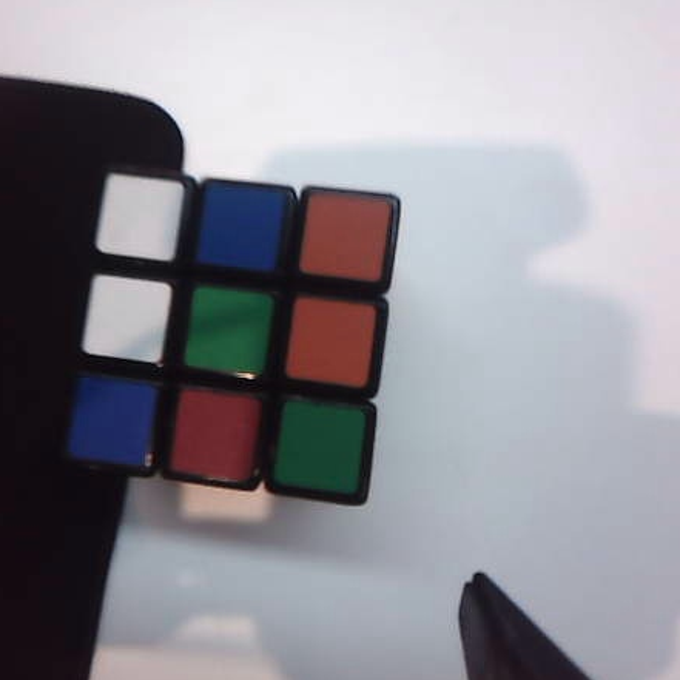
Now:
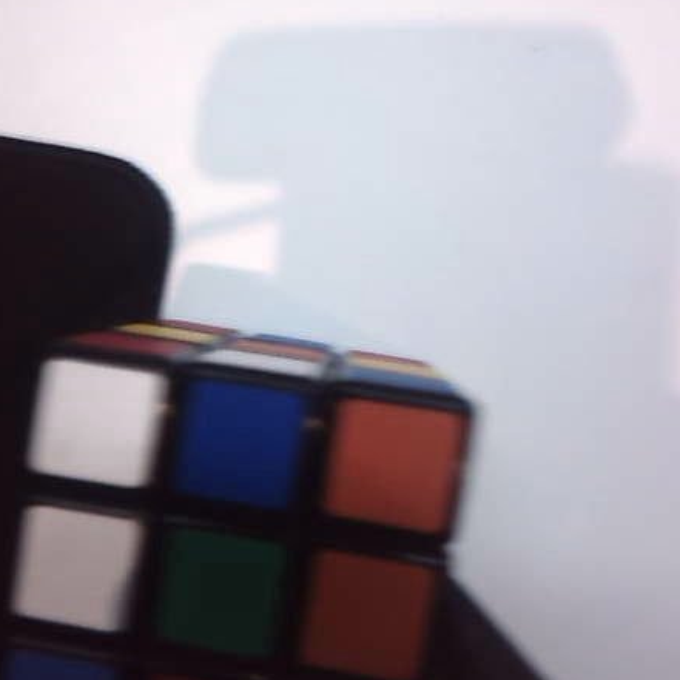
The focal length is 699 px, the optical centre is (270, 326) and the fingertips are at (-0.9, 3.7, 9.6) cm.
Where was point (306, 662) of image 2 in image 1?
[290, 376]
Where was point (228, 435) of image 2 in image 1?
[231, 223]
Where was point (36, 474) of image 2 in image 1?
[100, 254]
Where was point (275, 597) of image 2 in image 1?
[266, 332]
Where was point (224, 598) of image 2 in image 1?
[230, 335]
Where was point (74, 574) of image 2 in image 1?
[125, 322]
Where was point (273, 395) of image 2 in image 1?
[262, 194]
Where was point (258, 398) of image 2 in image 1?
[251, 197]
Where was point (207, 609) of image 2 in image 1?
[218, 343]
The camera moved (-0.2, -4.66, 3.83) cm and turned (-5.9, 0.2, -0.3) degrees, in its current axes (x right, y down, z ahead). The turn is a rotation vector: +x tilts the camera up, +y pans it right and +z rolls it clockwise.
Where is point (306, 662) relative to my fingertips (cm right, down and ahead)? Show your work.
Match in image 1: (290, 376)
Lens distortion: small
Corrected for the turn = (290, 376) rotated by (5.9, -0.2, 0.3) degrees = (287, 304)
Shift in y = 304 - 662 = -358 px
Pixels from centre = 304 - 326 = -22 px
Depth = (focal length * move down - pixels from centre * move ahead) / shift = (699 * (-4.66) - (-22) * 3.83) / (-358) = (-3257.34 - (-84.26)) / (-358) = -3173.08 / (-358) = 8.9 cm
Right of the camera = (x - centre x) * depth / focal length = (306 - 270) * 8.9 / 699 = 0.5 cm
Down from the camera = (y - centre y) * depth / focal length = (662 - 326) * 8.9 / 699 = 4.3 cm
From the fingertips = (right, down, depth) - fingertips = (0.5, 4.3, 8.9) - (-0.9, 3.7, 9.6) = (1.4, 0.6, -0.7) cm
Would closing now pinch that exact spot? yes
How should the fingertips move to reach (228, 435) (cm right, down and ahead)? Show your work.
Match in image 1: (231, 223)
Lens distortion: small
Corrected for the turn = (231, 223) rotated by (5.9, -0.2, 0.3) degrees = (228, 148)
Shift in y = 148 - 435 = -287 px
Pixels from centre = 148 - 326 = -178 px
Depth = (focal length * move down - pixels from centre * move ahead) / shift = (699 * (-4.66) - (-178) * 3.83) / (-287) = (-3257.34 - (-681.74)) / (-287) = -2575.6 / (-287) = 9.0 cm
Right of the camera = (x - centre x) * depth / focal length = (228 - 270) * 9.0 / 699 = -0.5 cm
Down from the camera = (y - centre y) * depth / focal length = (435 - 326) * 9.0 / 699 = 1.4 cm
From the fingertips = (right, down, depth) - fingertips = (-0.5, 1.4, 9.0) - (-0.9, 3.7, 9.6) = (0.4, -2.3, -0.6) cm
Would closing now pinch that exact spot? no
